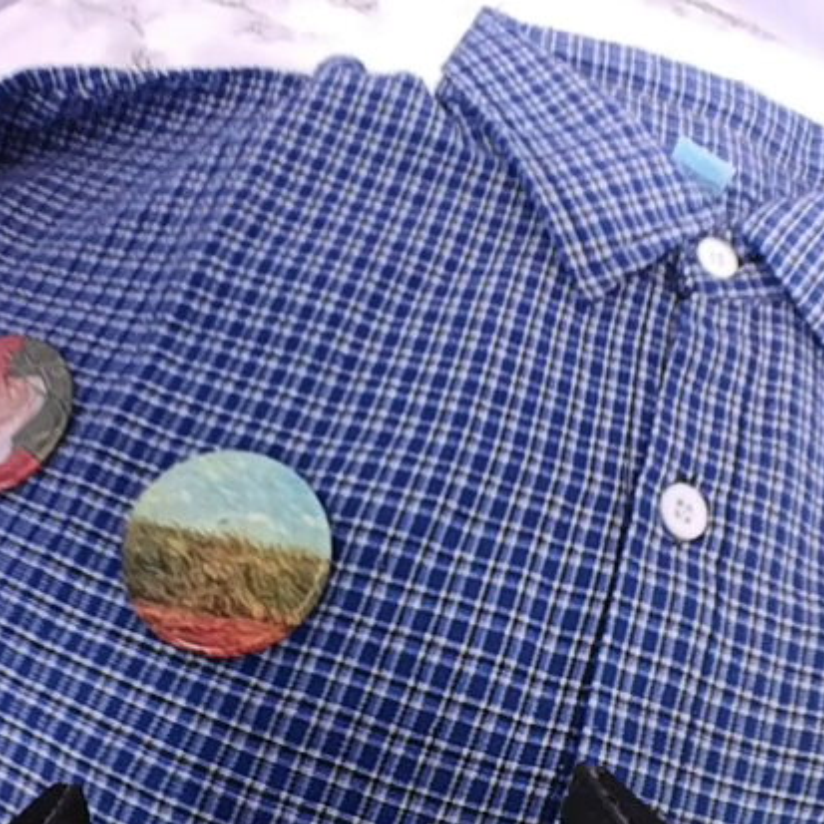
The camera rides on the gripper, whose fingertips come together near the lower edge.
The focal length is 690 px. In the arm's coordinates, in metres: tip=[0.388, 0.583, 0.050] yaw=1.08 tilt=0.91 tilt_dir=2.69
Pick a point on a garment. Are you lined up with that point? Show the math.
Garment: at (441, 300)
Where the gripper would land if lowered straight down: (327, 815)
Gap right in the image ~ 0.031 m
Gap up in the image ~ 0.118 m
Image right, in the arm's axes = (cos(yaw), sin(yaw)) = (cos(1.08), sin(1.08)) = (0.471, 0.882)
Image up, in the arm's axes = (-sin(yaw), cos(yaw)) = (-0.882, 0.471)
Move = gap right * image right + gap up * image up = 0.031 * (0.471, 0.882) + 0.118 * (-0.882, 0.471) = (-0.089, 0.083) m
New position = tip + move = (0.388, 0.583) + (-0.089, 0.083) = (0.299, 0.666) m
Distance to move = sqrt((-0.089)**2 + 0.083**2) = 0.122 m
Lined up (within 0.02 m)? 0.122 >= 0.02, so no
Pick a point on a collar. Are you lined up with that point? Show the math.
Collar: at (553, 94)
Where the gripper would land if lowered straight down: (327, 815)
Gap right in the image ~ 0.074 m
Gap up in the image ~ 0.189 m
Image right, in the arm's axes = (cos(yaw), sin(yaw)) = (cos(1.08), sin(1.08)) = (0.471, 0.882)
Image up, in the arm's axes = (-sin(yaw), cos(yaw)) = (-0.882, 0.471)
Move = gap right * image right + gap up * image up = 0.074 * (0.471, 0.882) + 0.189 * (-0.882, 0.471) = (-0.132, 0.154) m
New position = tip + move = (0.388, 0.583) + (-0.132, 0.154) = (0.256, 0.737) m
Distance to move = sqrt((-0.132)**2 + 0.154**2) = 0.203 m
Lined up (within 0.02 m)? 0.203 >= 0.02, so no
